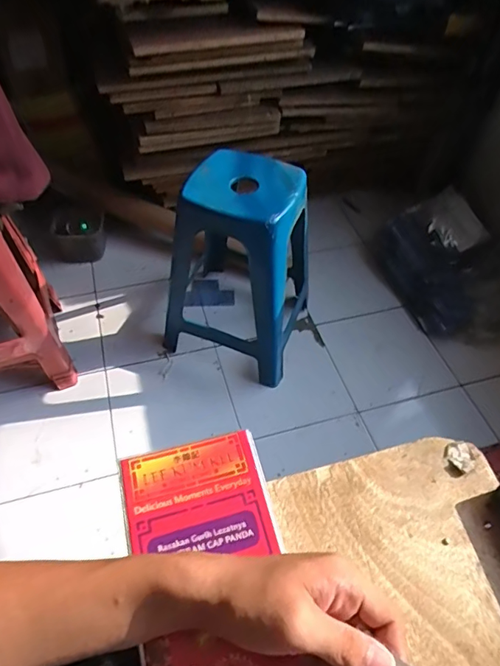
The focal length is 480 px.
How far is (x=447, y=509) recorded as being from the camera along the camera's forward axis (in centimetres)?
41.7

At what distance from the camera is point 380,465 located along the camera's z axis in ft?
1.438

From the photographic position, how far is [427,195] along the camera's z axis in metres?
1.865

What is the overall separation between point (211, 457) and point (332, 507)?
0.381 feet

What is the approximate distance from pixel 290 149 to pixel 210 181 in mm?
644

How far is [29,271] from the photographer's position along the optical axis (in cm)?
143.8

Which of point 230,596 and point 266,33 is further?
point 266,33

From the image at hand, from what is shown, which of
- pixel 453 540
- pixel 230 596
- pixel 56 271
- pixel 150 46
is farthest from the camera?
pixel 56 271

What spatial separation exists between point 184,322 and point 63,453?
0.480 m

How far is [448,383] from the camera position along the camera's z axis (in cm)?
142.7

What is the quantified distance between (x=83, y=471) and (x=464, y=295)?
126.8 cm

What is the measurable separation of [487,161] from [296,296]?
0.851 meters

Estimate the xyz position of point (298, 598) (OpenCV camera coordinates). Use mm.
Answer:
(27, 150, 271)

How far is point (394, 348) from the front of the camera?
1.507 metres

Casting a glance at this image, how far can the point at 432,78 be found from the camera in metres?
1.755

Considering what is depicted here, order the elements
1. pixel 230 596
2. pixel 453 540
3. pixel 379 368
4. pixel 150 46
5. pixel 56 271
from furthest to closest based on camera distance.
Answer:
pixel 56 271
pixel 379 368
pixel 150 46
pixel 453 540
pixel 230 596

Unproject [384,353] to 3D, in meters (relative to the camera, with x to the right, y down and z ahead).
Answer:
(0.421, 0.066, 1.501)

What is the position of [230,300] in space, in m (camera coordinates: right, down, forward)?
(-0.068, -0.115, 1.678)

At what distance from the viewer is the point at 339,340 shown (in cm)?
153.3

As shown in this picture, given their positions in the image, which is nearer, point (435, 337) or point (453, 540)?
point (453, 540)

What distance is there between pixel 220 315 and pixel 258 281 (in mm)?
448

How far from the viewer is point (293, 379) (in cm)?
140.5

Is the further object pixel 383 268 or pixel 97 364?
pixel 383 268
